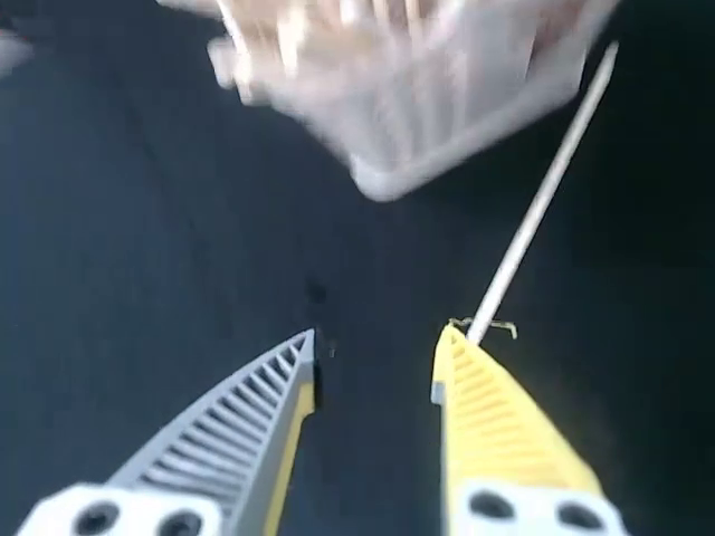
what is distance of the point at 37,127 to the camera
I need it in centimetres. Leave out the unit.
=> 36.3
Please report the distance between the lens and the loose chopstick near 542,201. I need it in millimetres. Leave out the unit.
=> 285
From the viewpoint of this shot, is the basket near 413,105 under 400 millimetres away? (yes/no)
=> Yes.
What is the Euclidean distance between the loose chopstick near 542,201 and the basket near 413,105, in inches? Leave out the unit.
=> 4.3
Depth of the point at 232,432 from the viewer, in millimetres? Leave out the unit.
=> 93
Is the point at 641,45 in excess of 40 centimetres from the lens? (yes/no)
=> No.
